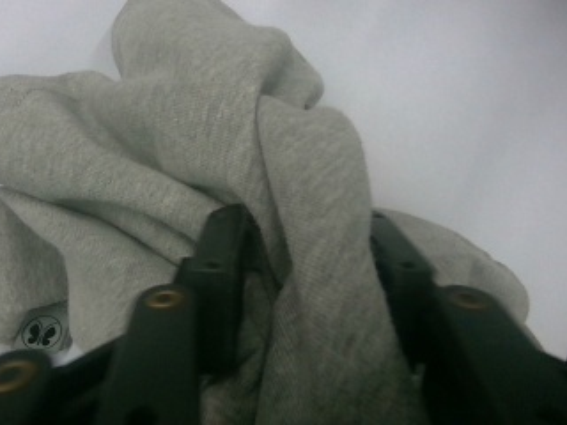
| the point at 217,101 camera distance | 9.7 centimetres |
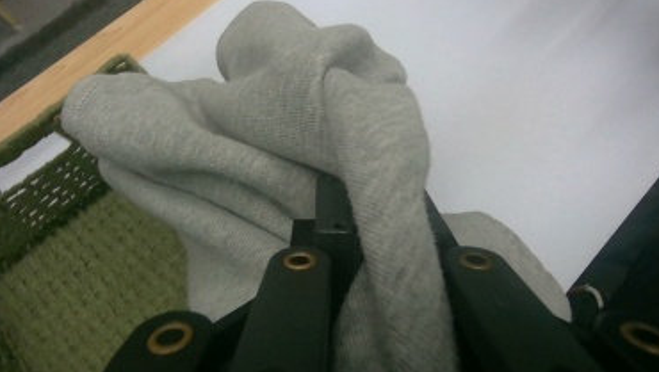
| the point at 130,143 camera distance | 11.5 centimetres |
